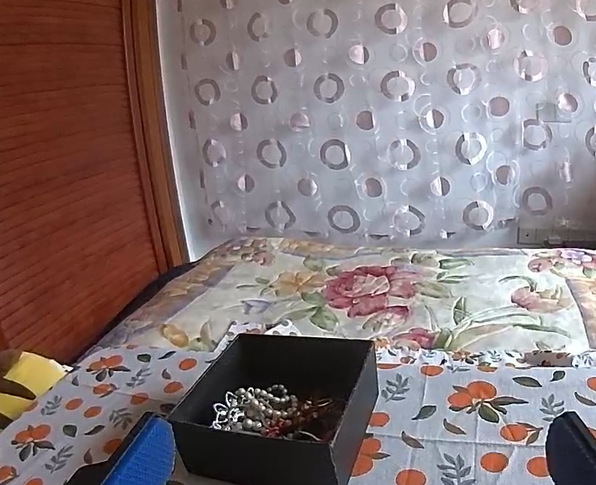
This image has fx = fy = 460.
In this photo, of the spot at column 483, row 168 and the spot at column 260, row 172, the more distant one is the spot at column 260, row 172.
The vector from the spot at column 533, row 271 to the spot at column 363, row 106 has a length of 3.9 ft.
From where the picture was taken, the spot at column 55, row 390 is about 1.5 ft away.
